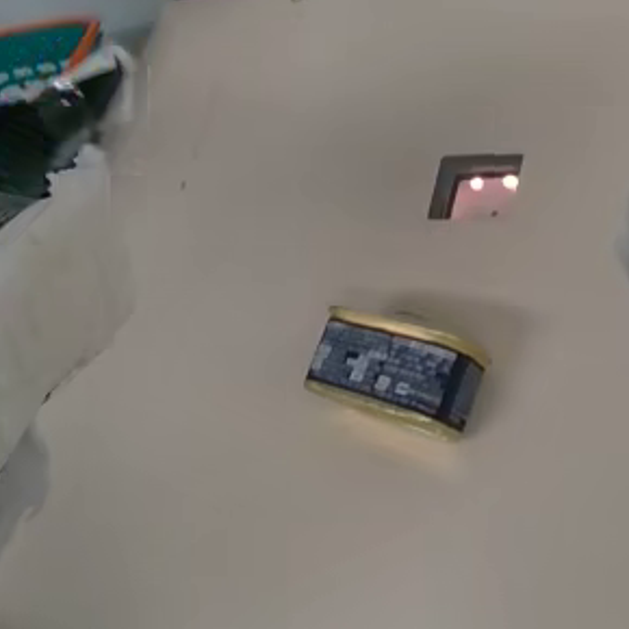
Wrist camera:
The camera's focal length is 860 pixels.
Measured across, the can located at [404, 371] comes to 5.6 cm.
